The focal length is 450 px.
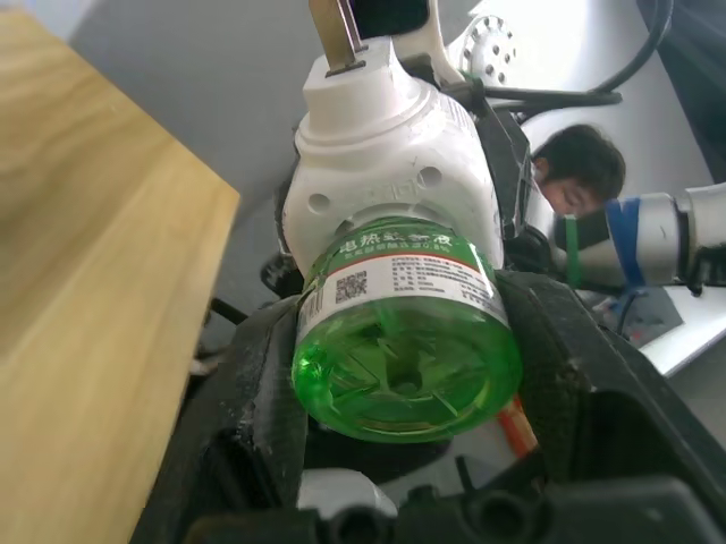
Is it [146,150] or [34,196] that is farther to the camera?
[146,150]

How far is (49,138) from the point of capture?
31.9 cm

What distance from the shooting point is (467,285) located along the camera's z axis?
8.0 centimetres

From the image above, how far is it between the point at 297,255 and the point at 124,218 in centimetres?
28.4

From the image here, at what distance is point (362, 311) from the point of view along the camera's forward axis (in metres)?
0.075

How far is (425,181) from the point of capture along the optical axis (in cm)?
9.9

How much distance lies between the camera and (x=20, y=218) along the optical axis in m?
0.265

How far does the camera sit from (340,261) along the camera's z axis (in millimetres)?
86

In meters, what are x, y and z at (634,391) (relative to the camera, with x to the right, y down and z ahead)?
(0.037, 0.017, 0.061)

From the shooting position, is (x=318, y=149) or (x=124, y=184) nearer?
(x=318, y=149)

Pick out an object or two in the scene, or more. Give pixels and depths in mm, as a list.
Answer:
- heater (385, 159): 97 mm
- green liquid bottle (404, 340): 80 mm

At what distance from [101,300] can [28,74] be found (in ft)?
0.661

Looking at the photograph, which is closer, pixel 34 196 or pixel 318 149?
pixel 318 149

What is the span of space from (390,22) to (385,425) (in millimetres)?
144

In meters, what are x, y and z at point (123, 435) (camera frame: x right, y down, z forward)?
(-0.146, 0.098, 0.263)

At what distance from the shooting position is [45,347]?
0.235 meters

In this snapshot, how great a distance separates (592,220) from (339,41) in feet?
0.876

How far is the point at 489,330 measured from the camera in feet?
0.253
